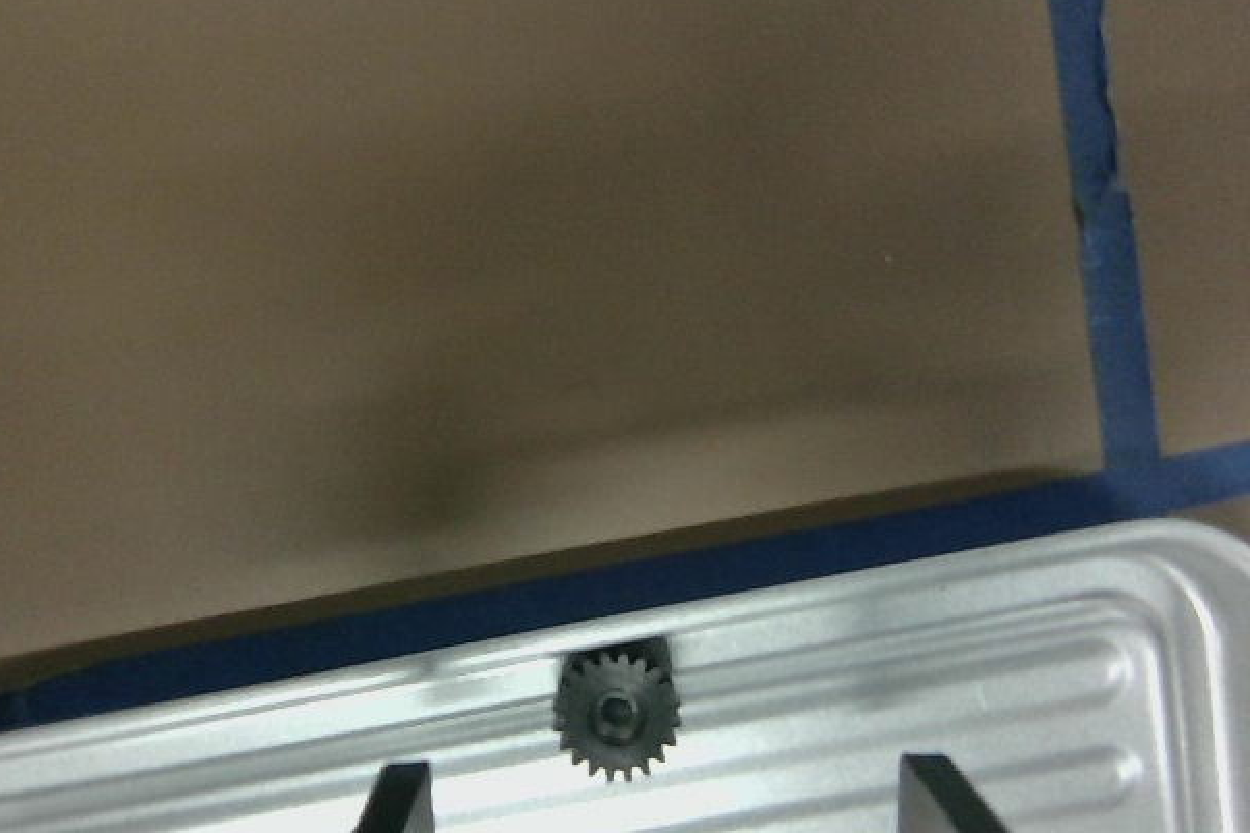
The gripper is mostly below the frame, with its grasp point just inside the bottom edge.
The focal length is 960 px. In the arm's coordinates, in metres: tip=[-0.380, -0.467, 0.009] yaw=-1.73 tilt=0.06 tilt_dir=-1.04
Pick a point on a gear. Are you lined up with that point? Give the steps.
Gear: at (616, 701)
Where the gripper would land: (653, 766)
Offset right in the image ≈ -0.007 m
Offset up in the image ≈ 0.017 m
Image right, in the arm's axes = (cos(yaw), sin(yaw)) = (cos(-1.73), sin(-1.73)) = (-0.159, -0.987)
Image up, in the arm's axes = (-sin(yaw), cos(yaw)) = (0.987, -0.159)
Move = offset right × image right + offset up × image up = -0.007 × (-0.159, -0.987) + 0.017 × (0.987, -0.159) = (0.018, 0.004) m
Target = tip + move = (-0.380, -0.467) + (0.018, 0.004) = (-0.362, -0.463) m
Distance to move = √(0.018² + 0.004²) = 0.018 m
Lined up (within 0.02 m)? 0.018 < 0.02, so yes
